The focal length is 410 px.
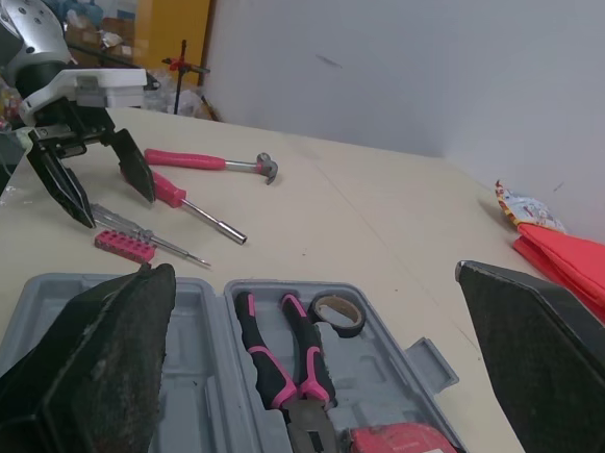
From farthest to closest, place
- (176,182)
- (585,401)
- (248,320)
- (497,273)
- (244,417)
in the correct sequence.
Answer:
(176,182) → (248,320) → (244,417) → (497,273) → (585,401)

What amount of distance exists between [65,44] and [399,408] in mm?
383

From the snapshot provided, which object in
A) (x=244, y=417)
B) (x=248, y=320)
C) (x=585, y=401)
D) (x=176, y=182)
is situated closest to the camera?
(x=585, y=401)

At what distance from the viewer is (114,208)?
1.239 feet

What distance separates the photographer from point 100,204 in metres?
0.378

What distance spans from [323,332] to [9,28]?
32.9 cm

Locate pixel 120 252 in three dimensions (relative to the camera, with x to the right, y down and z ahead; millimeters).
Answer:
(-146, 21, 322)

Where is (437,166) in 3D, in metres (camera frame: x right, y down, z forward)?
(0.284, -0.126, 0.867)

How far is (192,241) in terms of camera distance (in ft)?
1.208

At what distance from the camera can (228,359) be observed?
9.49 inches

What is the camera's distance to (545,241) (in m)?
0.573

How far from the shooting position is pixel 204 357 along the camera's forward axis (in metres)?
0.241

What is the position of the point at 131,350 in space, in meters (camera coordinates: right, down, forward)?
(-0.030, 0.022, 0.070)

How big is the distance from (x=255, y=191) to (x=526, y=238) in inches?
15.68

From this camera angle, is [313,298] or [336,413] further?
[313,298]

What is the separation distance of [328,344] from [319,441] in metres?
0.077

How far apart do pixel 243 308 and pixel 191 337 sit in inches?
1.79

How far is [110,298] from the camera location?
0.231ft

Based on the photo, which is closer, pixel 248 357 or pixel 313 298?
pixel 248 357

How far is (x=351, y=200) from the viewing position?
573mm

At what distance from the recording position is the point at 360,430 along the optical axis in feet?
0.741

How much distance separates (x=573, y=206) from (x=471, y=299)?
737 mm
